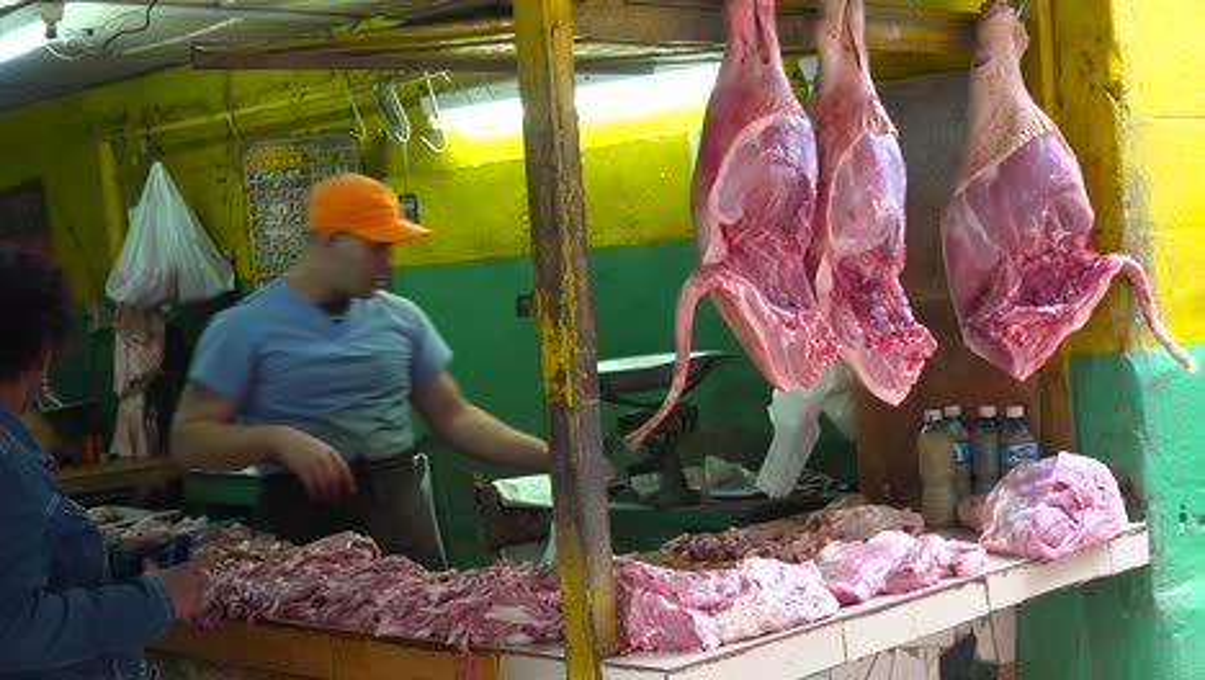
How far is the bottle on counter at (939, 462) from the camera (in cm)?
456.2
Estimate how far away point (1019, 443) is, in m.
4.52
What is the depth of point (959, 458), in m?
4.59
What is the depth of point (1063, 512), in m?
4.19
